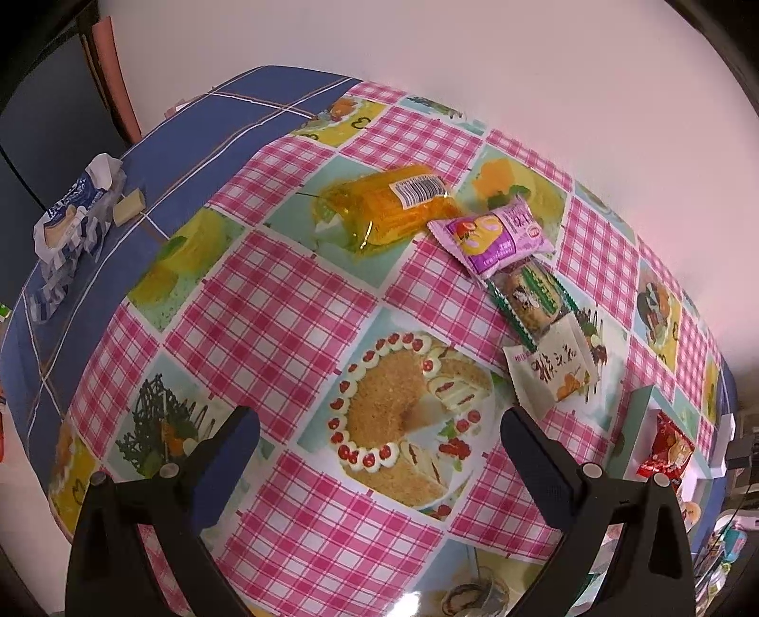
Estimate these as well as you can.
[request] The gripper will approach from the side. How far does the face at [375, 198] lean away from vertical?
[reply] 78°
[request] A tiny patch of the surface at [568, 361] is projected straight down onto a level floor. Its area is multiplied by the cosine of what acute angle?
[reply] 3°
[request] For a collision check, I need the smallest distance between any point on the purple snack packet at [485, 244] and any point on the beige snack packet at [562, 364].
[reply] 47 mm
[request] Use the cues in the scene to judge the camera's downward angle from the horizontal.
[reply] 66°
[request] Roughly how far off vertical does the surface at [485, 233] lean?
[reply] 72°
